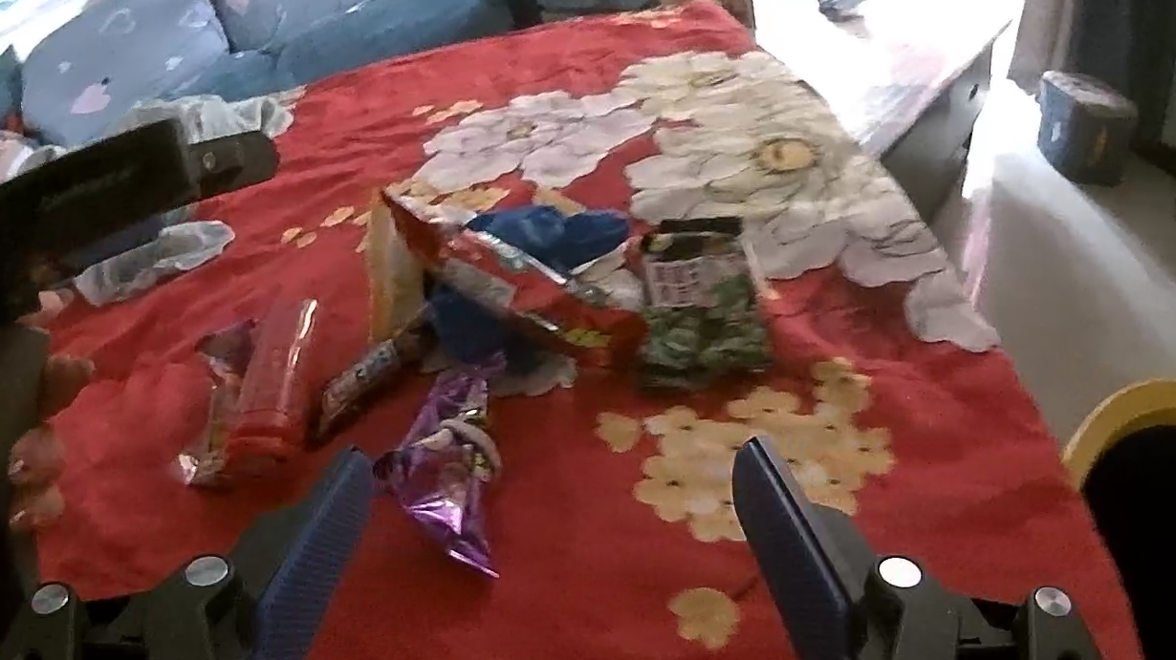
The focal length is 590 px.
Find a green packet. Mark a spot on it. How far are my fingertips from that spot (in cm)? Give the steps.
Where the fingertips would meet: at (548, 471), depth ≈ 12.9 cm
Green packet: at (703, 313), depth ≈ 22.3 cm
Forward = object depth − fingertip depth = 22.3 − 12.9 = 9.4 cm
Right of the fingertips ≈ 6.1 cm
Down from the fingertips ≈ -3.5 cm
Straight-line distance = √(forward² + right² + down²) = √(9.4² + 6.1² + (-3.5)²) = 11.7 cm
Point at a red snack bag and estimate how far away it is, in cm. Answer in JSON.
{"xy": [516, 285], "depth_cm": 21.2}
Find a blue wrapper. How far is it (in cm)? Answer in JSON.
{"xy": [545, 237], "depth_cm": 23.1}
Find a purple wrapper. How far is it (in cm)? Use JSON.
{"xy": [449, 476], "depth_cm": 17.8}
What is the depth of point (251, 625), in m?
0.064
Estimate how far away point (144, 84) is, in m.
1.850
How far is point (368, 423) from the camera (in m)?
0.229
